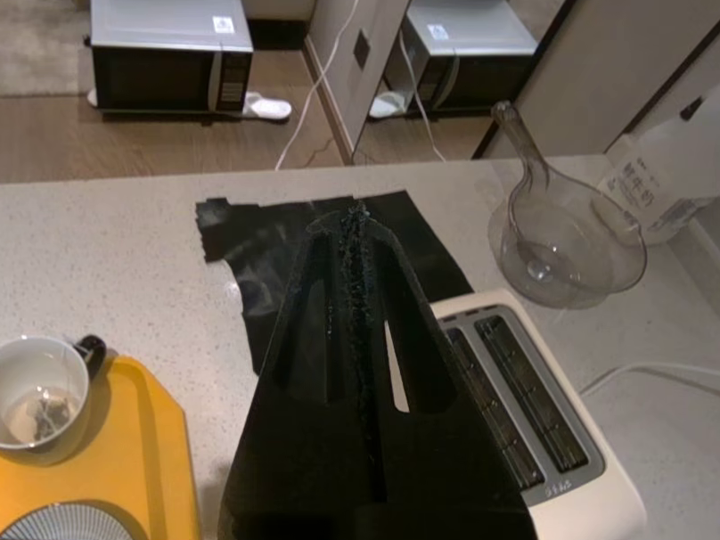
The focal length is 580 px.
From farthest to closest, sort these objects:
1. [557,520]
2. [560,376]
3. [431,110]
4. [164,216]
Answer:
1. [431,110]
2. [164,216]
3. [560,376]
4. [557,520]

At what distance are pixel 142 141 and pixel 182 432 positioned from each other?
1.522 m

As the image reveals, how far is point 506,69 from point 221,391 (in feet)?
6.846

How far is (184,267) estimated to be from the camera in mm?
621

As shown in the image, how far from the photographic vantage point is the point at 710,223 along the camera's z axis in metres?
0.827

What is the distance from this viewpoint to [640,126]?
956 millimetres

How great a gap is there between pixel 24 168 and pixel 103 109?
336mm

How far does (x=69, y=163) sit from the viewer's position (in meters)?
1.658

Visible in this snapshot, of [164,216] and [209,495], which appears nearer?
[209,495]

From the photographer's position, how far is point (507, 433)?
43.9 centimetres

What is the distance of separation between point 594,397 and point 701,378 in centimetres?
16.0

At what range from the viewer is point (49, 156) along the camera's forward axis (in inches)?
65.05

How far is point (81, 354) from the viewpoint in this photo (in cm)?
45.7

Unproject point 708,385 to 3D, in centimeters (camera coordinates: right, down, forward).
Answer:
(41.5, 13.8, 74.1)

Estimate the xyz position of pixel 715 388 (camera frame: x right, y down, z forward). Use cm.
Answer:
(42.2, 14.1, 74.0)

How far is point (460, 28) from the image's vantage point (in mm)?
2284

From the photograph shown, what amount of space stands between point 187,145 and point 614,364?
1519mm

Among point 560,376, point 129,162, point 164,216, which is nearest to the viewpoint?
point 560,376

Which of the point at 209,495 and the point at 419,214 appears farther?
the point at 419,214

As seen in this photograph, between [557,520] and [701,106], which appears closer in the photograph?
[557,520]

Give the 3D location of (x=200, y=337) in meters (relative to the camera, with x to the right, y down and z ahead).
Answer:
(-0.166, 0.070, 0.580)

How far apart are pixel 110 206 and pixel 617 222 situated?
61.1cm

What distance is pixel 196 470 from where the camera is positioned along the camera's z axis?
1.663ft
